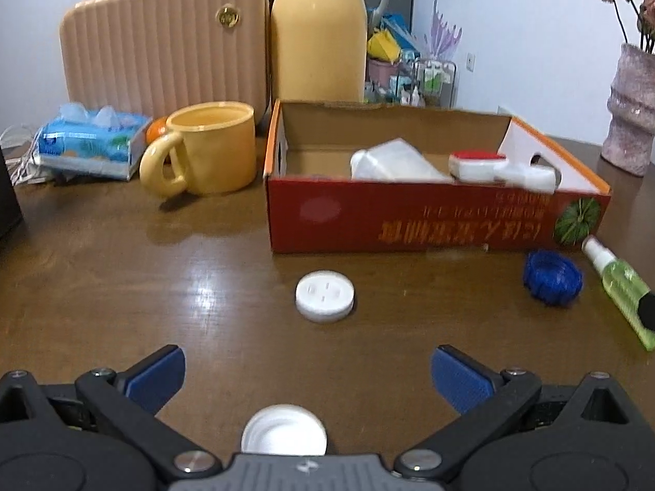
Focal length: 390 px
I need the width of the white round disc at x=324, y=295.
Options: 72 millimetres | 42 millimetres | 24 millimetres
42 millimetres
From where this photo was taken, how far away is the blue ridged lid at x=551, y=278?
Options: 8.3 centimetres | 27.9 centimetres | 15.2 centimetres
27.9 centimetres
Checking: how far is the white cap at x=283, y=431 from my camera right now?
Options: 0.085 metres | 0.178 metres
0.178 metres
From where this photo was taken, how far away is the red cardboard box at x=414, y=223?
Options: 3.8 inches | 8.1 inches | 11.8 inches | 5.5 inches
11.8 inches
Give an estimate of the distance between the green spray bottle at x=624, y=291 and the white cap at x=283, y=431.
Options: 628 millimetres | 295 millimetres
295 millimetres
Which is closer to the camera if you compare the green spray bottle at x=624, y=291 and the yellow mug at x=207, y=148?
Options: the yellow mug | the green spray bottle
the green spray bottle
